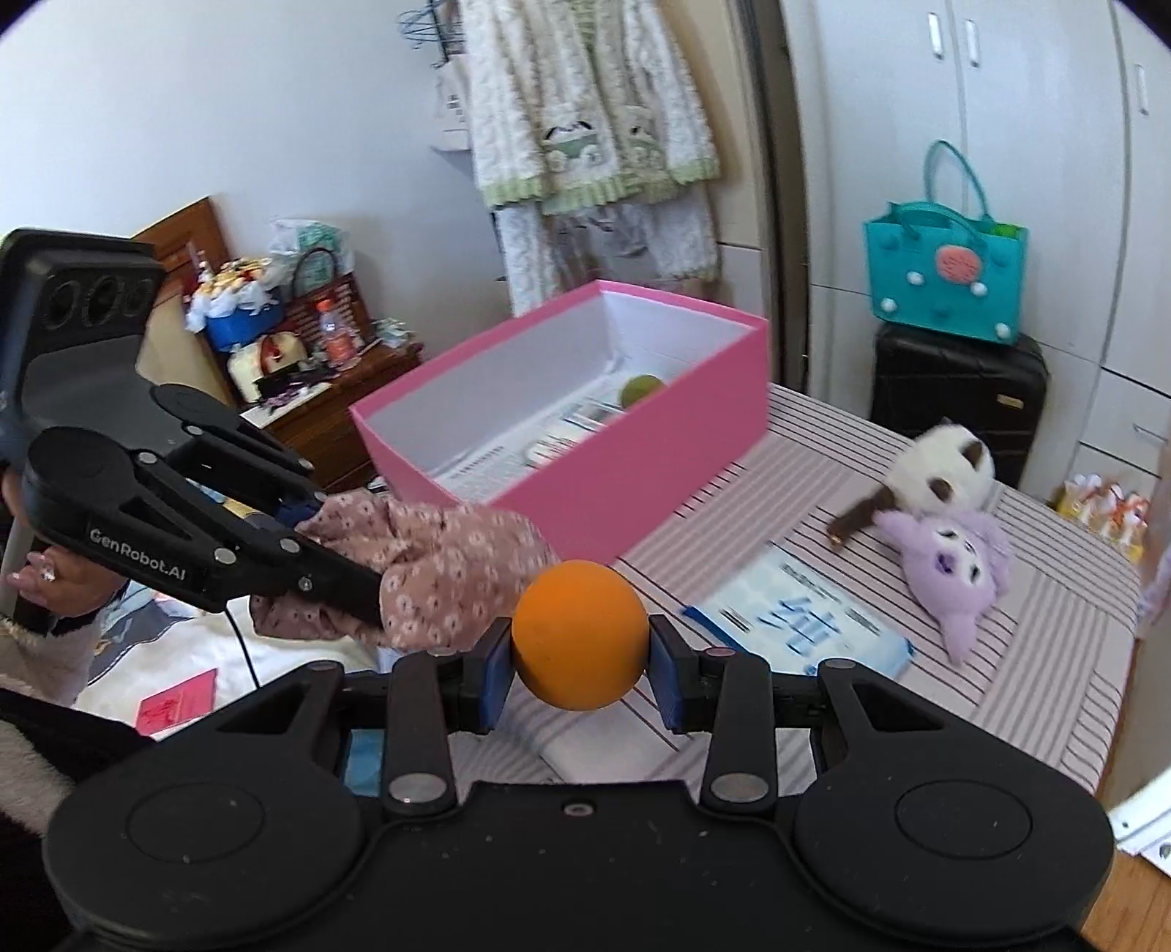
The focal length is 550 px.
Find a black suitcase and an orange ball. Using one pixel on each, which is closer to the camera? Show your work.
Black suitcase: pixel (989, 388), depth ≈ 73.4 cm
Orange ball: pixel (579, 622), depth ≈ 13.1 cm
Depths: 13.1 < 73.4
Closer to the camera: orange ball
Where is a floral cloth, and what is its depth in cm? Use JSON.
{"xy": [453, 570], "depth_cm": 17.2}
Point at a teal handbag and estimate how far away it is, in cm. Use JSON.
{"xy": [949, 272], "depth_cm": 69.5}
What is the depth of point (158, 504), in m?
0.13
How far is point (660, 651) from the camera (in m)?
0.12
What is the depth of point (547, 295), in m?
1.14
